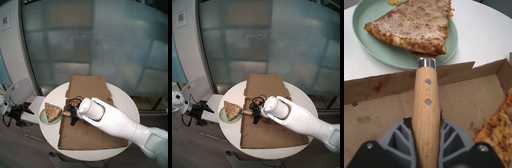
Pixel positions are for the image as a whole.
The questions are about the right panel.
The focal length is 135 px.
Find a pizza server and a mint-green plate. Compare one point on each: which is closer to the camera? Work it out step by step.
Pizza server: pixel (426, 107), depth ≈ 10.0 cm
Mint-green plate: pixel (365, 38), depth ≈ 20.4 cm
Depths: 10.0 < 20.4
Closer to the camera: pizza server
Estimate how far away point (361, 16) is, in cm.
21.7
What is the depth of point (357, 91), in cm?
15.3
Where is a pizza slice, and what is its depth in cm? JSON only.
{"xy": [413, 24], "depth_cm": 17.8}
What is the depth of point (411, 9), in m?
0.20
